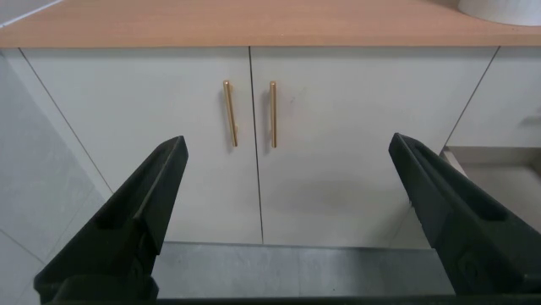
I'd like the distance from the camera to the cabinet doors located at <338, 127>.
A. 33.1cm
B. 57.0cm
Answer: B
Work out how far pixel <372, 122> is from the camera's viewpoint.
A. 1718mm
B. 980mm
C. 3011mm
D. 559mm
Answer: D
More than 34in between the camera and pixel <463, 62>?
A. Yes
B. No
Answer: B
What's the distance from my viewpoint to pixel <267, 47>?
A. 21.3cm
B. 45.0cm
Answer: B
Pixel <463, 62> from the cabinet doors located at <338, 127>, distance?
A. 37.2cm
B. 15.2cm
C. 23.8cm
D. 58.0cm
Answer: C
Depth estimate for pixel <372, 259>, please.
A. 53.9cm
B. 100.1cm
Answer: B
